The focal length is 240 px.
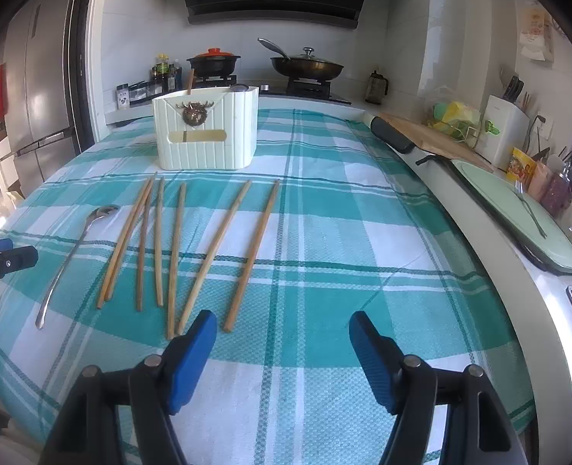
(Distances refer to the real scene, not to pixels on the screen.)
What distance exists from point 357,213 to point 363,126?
0.562 metres

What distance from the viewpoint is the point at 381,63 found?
99.8 cm

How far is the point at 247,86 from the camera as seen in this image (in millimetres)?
371

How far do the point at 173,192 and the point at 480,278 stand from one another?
1.354 ft

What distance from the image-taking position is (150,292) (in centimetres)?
17.1

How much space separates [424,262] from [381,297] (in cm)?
8.2

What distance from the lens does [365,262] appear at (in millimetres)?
222

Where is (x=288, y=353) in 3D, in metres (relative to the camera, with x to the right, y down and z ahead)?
(0.002, 0.082, 0.146)

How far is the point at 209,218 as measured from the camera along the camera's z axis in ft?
0.837

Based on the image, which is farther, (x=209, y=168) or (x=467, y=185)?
(x=209, y=168)

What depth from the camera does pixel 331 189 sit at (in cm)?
32.9

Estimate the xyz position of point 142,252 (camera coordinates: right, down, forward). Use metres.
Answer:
(-0.143, 0.018, 0.203)

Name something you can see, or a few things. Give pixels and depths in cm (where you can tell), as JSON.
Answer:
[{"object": "knife block", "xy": [506, 129]}, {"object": "fork", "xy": [532, 214]}, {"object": "tablecloth", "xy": [324, 252], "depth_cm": 22.7}]

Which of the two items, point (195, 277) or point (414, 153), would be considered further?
point (414, 153)

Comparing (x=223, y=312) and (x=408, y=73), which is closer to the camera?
(x=223, y=312)

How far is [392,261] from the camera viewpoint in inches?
8.87

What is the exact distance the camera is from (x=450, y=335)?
157 millimetres

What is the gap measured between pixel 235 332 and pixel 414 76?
42.10 inches
